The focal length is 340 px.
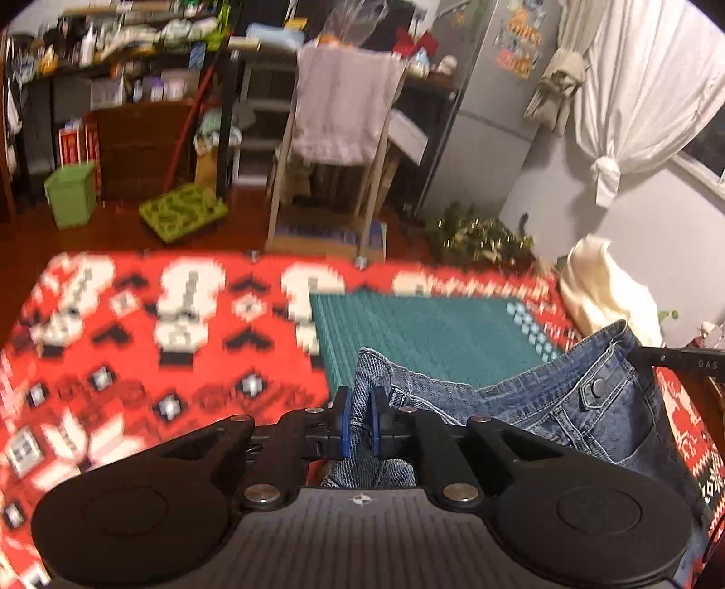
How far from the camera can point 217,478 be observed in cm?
6.6

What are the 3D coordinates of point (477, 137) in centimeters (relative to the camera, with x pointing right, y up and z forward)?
(54.4, 85.9, 138.5)

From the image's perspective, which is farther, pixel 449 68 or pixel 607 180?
pixel 449 68

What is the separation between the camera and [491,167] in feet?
5.01

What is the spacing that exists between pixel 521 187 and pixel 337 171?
1.05 meters

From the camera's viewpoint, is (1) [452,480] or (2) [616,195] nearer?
(1) [452,480]

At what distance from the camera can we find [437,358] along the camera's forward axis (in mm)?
331

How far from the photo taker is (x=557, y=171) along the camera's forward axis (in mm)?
1425

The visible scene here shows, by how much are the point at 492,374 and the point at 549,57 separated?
1700 millimetres

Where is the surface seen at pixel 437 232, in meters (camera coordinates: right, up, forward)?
(0.345, 0.397, 1.523)

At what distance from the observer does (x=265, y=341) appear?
294 millimetres

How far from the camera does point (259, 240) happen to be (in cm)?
128.6

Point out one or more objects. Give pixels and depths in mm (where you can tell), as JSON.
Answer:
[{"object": "green cutting mat", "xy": [431, 331], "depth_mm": 359}, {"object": "fridge", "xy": [490, 91], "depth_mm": 1215}, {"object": "red patterned tablecloth", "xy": [136, 363], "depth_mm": 237}, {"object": "green bin", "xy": [73, 195]}, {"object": "pink towel", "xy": [345, 109], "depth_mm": 882}]

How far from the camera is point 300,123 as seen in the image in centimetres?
91.1

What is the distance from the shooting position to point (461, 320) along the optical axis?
386 millimetres

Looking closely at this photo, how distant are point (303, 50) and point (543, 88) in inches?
44.68

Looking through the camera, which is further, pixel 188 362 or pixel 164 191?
pixel 164 191

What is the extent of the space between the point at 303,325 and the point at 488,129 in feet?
5.01
